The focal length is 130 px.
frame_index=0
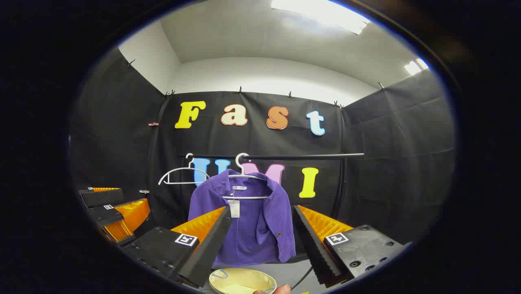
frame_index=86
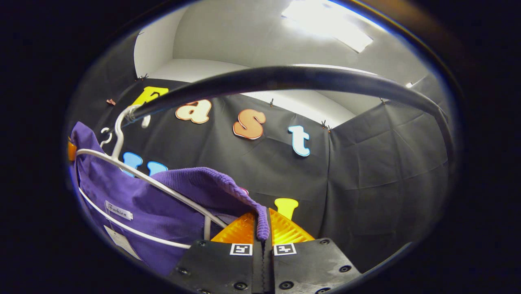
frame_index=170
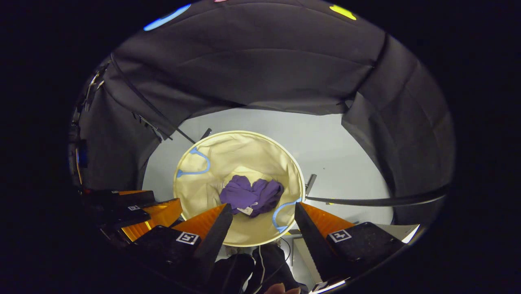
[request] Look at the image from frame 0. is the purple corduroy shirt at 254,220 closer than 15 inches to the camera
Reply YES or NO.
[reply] NO
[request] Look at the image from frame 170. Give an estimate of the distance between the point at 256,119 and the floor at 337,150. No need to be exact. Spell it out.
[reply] twenty-four inches
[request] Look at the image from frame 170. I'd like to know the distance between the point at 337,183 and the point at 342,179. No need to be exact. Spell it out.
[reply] two inches
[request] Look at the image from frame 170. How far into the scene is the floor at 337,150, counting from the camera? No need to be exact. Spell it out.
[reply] thirty inches
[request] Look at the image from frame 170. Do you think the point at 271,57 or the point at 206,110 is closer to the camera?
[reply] the point at 271,57
